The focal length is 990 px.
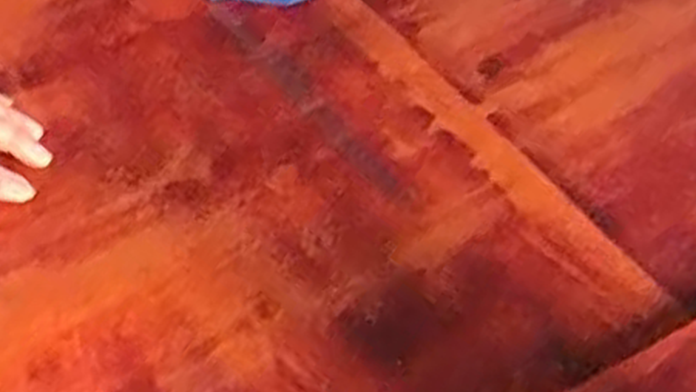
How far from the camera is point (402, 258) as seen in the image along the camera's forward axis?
1.758ft

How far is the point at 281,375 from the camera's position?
1.566ft

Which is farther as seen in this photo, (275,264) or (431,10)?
(431,10)

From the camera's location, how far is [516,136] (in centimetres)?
60.6

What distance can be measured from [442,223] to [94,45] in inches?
9.86

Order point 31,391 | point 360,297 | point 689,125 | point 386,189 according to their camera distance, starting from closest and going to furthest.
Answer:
point 31,391 → point 360,297 → point 386,189 → point 689,125

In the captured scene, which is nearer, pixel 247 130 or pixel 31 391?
pixel 31 391

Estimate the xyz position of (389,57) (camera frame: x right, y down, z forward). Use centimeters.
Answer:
(2.6, -8.9, 64.5)

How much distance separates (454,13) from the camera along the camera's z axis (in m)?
0.668

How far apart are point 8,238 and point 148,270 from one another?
7.6 cm

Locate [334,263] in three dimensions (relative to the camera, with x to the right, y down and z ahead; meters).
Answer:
(-0.008, 0.035, 0.528)

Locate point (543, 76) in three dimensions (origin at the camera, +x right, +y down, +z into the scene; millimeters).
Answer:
(122, -75, 641)

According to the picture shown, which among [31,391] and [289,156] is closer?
[31,391]

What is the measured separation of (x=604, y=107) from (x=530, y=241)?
0.408 ft

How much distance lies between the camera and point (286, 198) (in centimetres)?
55.1

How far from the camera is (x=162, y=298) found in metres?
0.498

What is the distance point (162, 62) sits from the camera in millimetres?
604

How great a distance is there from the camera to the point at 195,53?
61.3cm

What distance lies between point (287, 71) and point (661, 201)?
0.231m

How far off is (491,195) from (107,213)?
0.704 ft

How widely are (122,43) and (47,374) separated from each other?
24.5 centimetres

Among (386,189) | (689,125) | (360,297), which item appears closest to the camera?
(360,297)

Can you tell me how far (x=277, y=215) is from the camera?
54.2 centimetres
